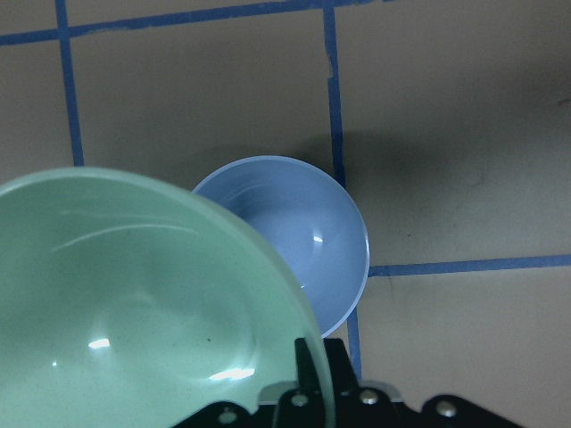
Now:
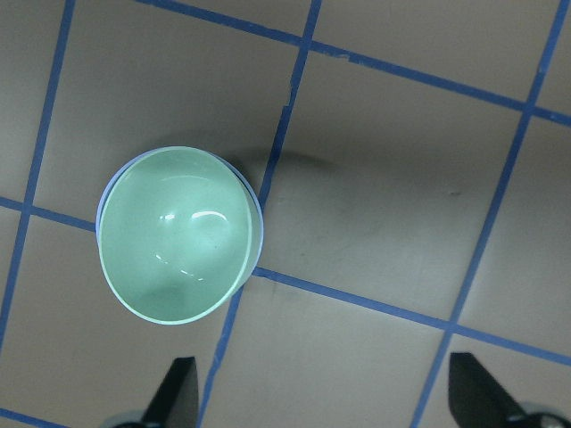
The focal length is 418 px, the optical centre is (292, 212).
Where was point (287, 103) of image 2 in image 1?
[331, 75]
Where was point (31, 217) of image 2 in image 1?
hidden
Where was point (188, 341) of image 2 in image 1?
hidden
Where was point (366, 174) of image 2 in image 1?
[449, 117]
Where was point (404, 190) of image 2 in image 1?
[501, 118]
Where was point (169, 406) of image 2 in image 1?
on the gripper
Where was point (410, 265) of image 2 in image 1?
[540, 202]
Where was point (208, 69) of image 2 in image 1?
[232, 71]
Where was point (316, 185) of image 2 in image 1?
[396, 151]
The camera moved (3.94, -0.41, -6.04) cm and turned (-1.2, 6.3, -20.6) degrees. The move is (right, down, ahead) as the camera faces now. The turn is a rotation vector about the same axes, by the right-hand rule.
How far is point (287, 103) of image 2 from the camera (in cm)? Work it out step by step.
In image 1: (331, 75)
Lens distortion: small
With the camera's turn undone = (331, 75) rotated by (1.2, -6.3, 20.6) degrees = (333, 81)
Shift in x = 333 - 287 = 46 px
Pixels from centre = 333 - 292 = 41 px
Depth = (focal length * move right - pixels from centre * move ahead) / shift = (418 * 3.94 - 41 * (-6.04)) / 46 = (1646.92 - (-247.64)) / 46 = 1894.56 / 46 = 41.2 cm
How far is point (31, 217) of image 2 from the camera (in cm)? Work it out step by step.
In image 1: hidden, so can't triangulate
Depth by eye ≈ 43.1 cm
